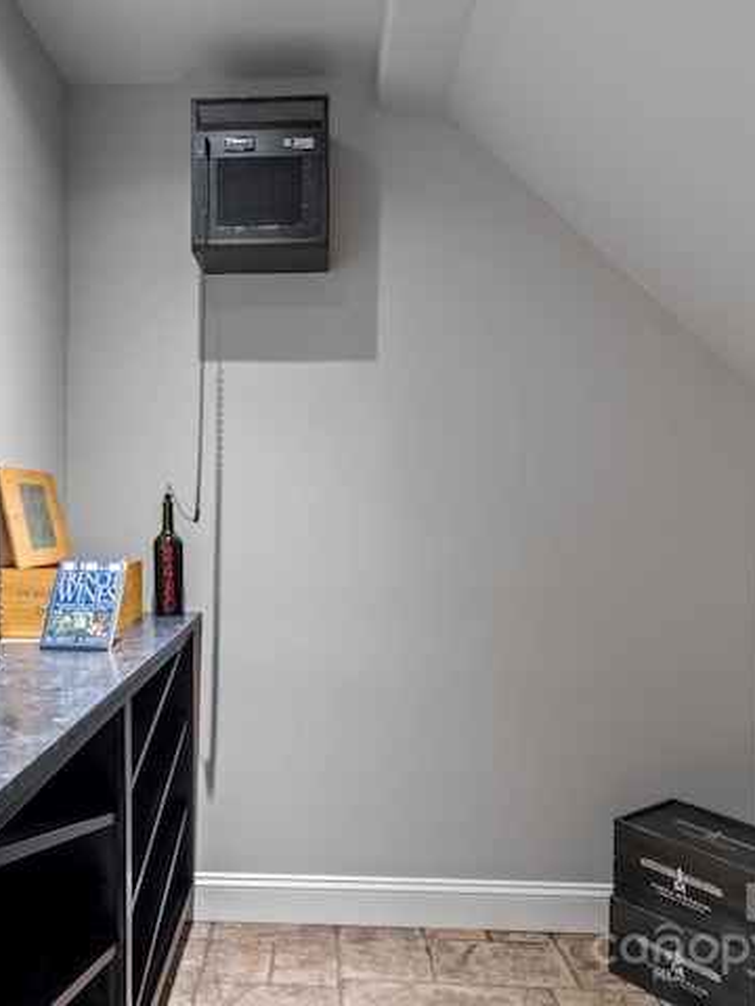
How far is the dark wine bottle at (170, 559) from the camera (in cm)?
239.8
